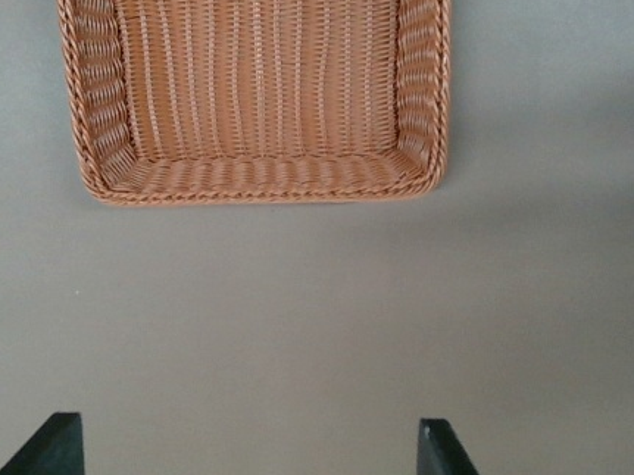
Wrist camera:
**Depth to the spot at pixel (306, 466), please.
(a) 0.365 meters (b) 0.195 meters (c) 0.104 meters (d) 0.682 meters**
(d) 0.682 meters

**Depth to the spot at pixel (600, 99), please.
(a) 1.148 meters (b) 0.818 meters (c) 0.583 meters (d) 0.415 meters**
(c) 0.583 meters

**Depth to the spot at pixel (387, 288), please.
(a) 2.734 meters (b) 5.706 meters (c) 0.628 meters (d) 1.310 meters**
(c) 0.628 meters

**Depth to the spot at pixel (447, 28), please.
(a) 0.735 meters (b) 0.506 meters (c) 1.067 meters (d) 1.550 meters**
(b) 0.506 meters

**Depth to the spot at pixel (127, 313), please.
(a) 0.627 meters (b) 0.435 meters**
(a) 0.627 meters

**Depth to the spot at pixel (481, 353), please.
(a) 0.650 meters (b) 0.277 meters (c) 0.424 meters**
(a) 0.650 meters

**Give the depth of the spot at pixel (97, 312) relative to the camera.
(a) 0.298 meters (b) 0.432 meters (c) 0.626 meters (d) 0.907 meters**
(c) 0.626 meters

